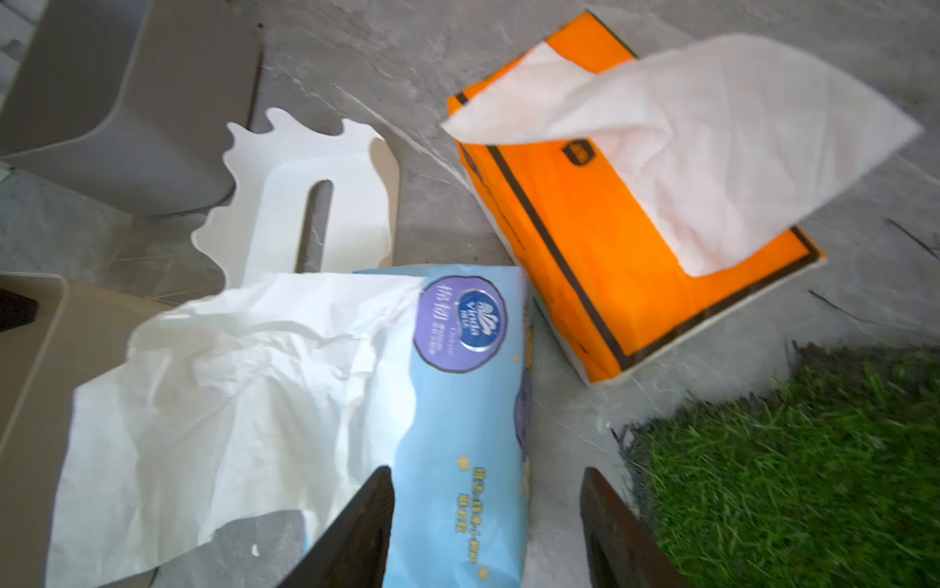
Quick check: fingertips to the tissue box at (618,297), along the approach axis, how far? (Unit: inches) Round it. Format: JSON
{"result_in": 2}
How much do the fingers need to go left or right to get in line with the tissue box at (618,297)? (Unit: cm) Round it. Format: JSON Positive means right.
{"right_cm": 5}
